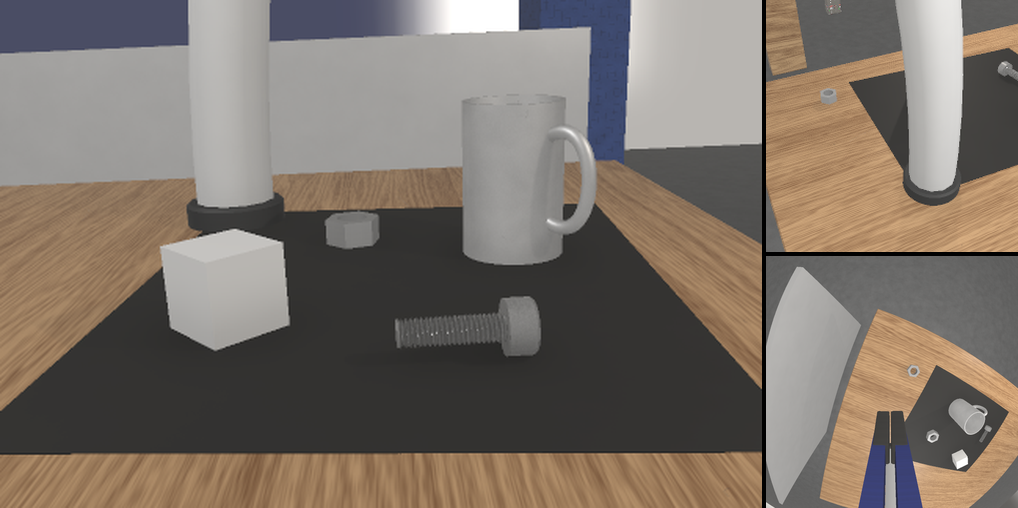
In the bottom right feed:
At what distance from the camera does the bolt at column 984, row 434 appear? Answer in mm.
468 millimeters.

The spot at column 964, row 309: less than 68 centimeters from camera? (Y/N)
N.

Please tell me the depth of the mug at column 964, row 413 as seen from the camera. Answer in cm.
36.0 centimeters.

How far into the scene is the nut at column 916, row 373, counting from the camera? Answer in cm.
40.6 centimeters.

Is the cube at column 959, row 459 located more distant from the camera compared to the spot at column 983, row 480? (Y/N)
N.

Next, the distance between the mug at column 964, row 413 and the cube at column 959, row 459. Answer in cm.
24.4 centimeters.

